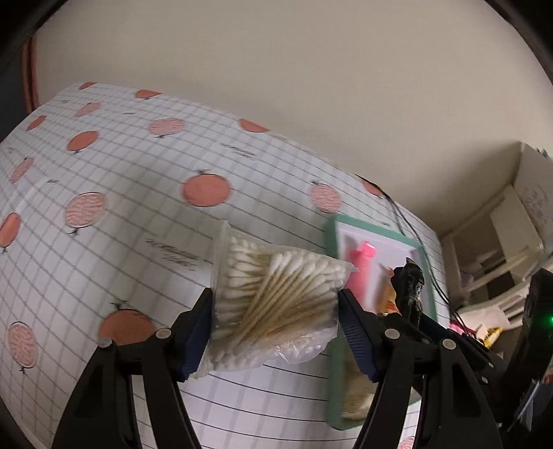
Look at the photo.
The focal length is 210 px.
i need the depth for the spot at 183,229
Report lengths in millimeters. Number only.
241
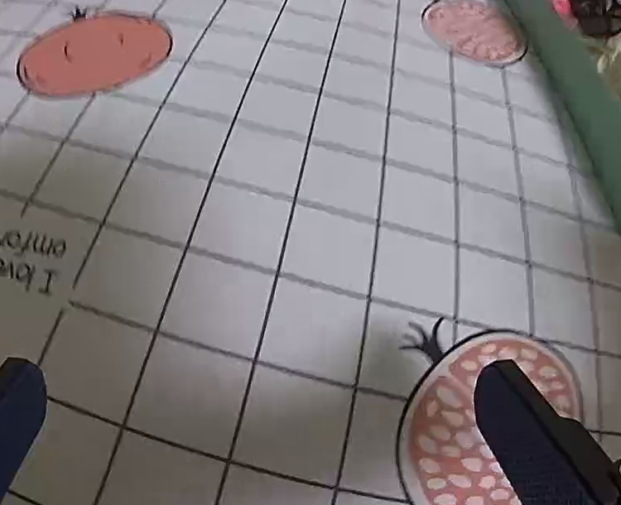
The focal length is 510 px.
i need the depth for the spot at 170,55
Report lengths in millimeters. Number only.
202
